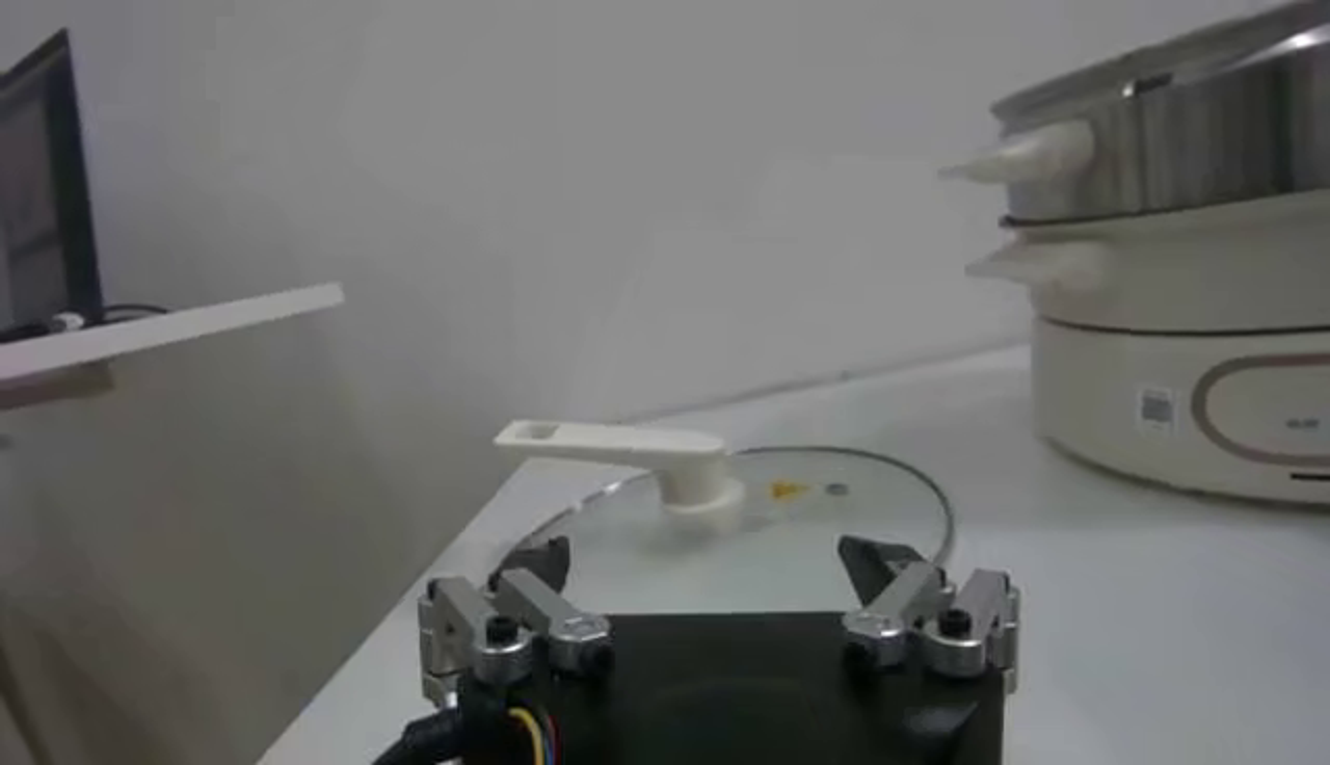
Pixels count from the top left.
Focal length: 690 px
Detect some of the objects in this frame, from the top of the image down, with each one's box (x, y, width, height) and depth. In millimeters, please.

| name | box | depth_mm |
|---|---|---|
| white electric cooker | [948, 2, 382, 501] | 311 |
| stainless steel steamer pot | [975, 2, 355, 225] | 286 |
| black monitor | [0, 31, 104, 300] | 626 |
| white wall shelf | [0, 283, 345, 99] | 363 |
| glass pot lid | [517, 447, 437, 166] | 448 |

